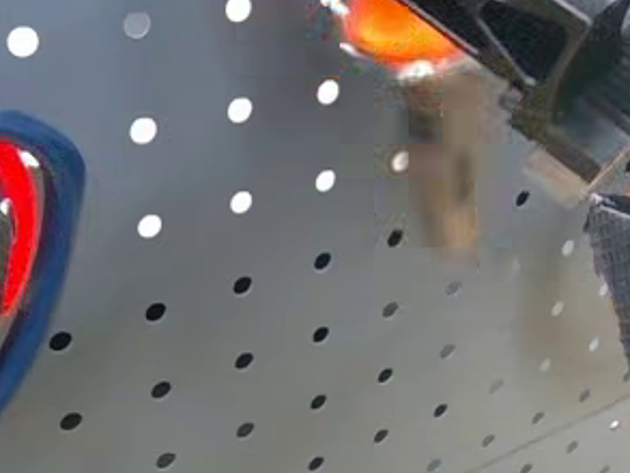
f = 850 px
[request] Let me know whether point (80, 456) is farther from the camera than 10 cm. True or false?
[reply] True.
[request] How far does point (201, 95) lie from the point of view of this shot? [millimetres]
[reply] 191 mm.
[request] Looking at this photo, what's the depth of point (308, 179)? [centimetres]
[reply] 22.0 cm.
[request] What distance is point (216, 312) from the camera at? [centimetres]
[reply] 22.4 cm.
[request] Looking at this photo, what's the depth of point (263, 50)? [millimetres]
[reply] 195 mm.
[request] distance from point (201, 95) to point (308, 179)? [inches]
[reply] 1.7 in.
